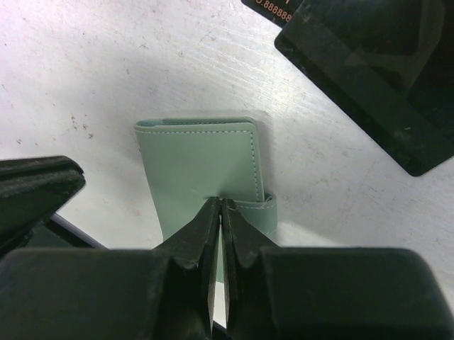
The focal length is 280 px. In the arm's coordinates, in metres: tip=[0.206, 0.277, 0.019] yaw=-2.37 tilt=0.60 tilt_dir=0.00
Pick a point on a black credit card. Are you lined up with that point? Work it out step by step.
Black credit card: pixel (278, 10)
Where the gripper would land if it went straight down: (220, 204)
Error right in the image ≈ 0.019 m
Error up in the image ≈ 0.091 m
Image right, in the arm's axes = (cos(yaw), sin(yaw)) = (cos(-2.37), sin(-2.37)) = (-0.717, -0.697)
Image up, in the arm's axes = (-sin(yaw), cos(yaw)) = (0.697, -0.717)
Move = error right × image right + error up × image up = 0.019 × (-0.717, -0.697) + 0.091 × (0.697, -0.717) = (0.050, -0.078) m
New position = tip + move = (0.206, 0.277) + (0.050, -0.078) = (0.256, 0.199) m
Length of the move = √(0.050² + (-0.078)²) = 0.093 m
Lined up (within 0.02 m)? 0.093 ≥ 0.02, so no
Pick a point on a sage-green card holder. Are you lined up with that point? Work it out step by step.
Sage-green card holder: pixel (197, 159)
Where the gripper would land if it went straight down: (220, 204)
Error right in the image ≈ -0.017 m
Error up in the image ≈ 0.020 m
Image right, in the arm's axes = (cos(yaw), sin(yaw)) = (cos(-2.37), sin(-2.37)) = (-0.717, -0.697)
Image up, in the arm's axes = (-sin(yaw), cos(yaw)) = (0.697, -0.717)
Move = error right × image right + error up × image up = -0.017 × (-0.717, -0.697) + 0.020 × (0.697, -0.717) = (0.026, -0.002) m
New position = tip + move = (0.206, 0.277) + (0.026, -0.002) = (0.232, 0.275) m
Length of the move = √(0.026² + (-0.002)²) = 0.026 m
Lined up (within 0.02 m)? 0.026 ≥ 0.02, so no
